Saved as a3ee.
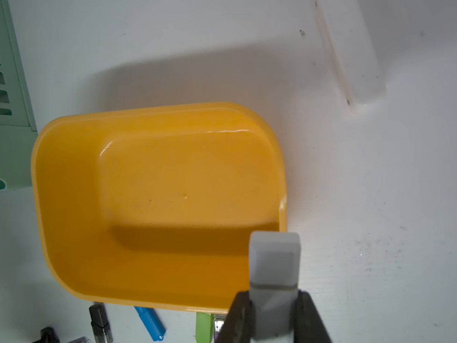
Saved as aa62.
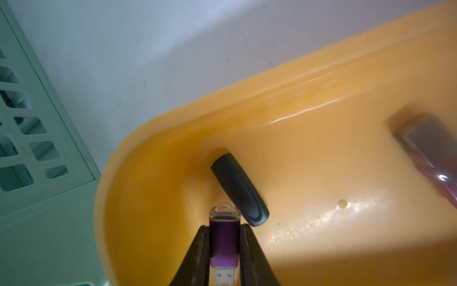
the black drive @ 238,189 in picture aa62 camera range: 11 cm.
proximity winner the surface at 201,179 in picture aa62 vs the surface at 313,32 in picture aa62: The surface at 313,32 in picture aa62.
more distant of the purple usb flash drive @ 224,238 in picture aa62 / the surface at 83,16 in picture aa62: The surface at 83,16 in picture aa62.
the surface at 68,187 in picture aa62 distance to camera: 12 cm.
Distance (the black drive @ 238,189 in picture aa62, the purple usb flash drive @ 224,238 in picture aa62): 4 cm.
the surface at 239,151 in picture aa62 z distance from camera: 12 cm.
